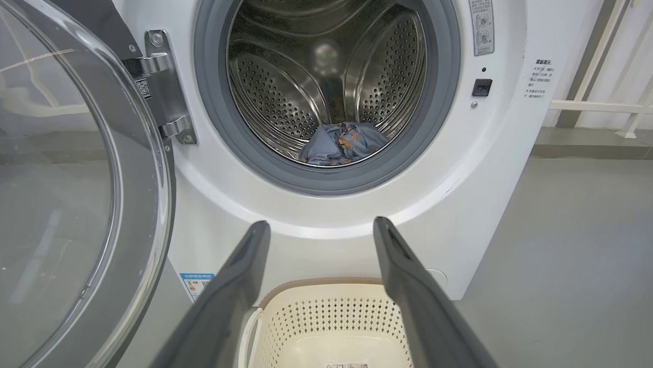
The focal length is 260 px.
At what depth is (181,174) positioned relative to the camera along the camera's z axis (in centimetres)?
36.1

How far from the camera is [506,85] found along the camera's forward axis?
0.312m

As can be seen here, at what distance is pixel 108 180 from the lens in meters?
0.228

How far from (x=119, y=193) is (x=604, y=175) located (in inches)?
59.36

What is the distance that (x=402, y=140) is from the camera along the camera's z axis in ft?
1.232

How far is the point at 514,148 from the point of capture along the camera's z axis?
1.148ft

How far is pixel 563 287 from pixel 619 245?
11.49 inches

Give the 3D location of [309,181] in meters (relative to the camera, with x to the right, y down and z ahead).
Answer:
(-0.026, -0.003, 0.398)

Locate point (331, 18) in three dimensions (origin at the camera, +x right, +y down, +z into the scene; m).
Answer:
(0.010, -0.339, 0.525)

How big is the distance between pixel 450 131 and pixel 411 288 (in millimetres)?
332

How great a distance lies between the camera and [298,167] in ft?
1.366

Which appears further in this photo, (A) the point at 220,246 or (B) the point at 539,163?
(B) the point at 539,163

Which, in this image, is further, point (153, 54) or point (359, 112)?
point (359, 112)

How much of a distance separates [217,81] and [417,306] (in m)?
0.323

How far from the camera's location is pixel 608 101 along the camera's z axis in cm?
110.0

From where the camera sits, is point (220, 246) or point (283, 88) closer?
point (220, 246)

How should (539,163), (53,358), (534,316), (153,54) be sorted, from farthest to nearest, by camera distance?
(539,163)
(534,316)
(153,54)
(53,358)

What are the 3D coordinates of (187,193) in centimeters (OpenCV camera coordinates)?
(-20.1, 1.4, 37.7)

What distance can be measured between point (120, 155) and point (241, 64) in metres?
0.429

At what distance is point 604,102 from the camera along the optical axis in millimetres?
1107

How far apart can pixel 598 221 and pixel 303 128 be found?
3.089ft

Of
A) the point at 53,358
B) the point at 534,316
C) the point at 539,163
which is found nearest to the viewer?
the point at 53,358

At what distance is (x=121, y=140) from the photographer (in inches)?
8.14
